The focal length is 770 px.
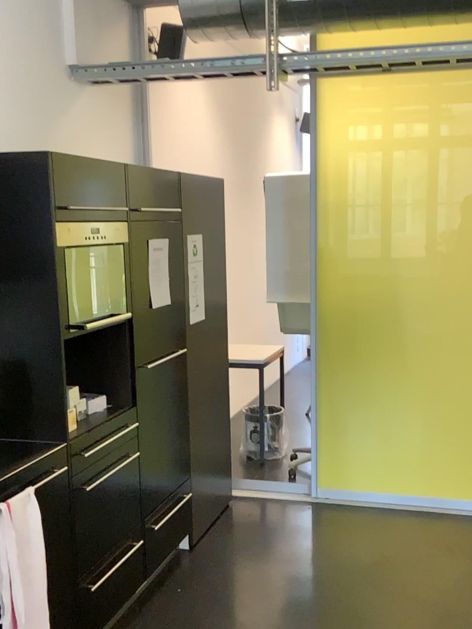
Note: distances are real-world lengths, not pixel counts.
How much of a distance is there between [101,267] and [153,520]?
47.8 inches

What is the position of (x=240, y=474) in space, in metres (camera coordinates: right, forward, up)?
(0.02, 4.58, -0.96)

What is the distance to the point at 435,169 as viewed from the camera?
13.5 feet

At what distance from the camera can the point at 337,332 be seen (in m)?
4.40

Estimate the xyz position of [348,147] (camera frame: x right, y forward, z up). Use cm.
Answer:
(62, 425, 92)

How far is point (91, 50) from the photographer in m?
4.16

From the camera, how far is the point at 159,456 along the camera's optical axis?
3.59 metres

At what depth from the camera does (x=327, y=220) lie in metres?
4.33

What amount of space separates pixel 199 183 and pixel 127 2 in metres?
1.30

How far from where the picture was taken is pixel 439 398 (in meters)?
4.28

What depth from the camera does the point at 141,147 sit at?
15.0 feet

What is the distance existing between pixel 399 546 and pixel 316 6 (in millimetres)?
2636

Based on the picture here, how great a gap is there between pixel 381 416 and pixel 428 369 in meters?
0.39

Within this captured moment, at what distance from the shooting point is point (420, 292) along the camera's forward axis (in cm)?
423

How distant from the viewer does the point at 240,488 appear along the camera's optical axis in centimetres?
457

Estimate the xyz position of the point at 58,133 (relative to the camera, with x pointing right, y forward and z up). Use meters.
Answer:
(-0.84, 3.75, 0.86)

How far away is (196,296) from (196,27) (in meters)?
1.33

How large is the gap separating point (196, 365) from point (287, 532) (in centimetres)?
104
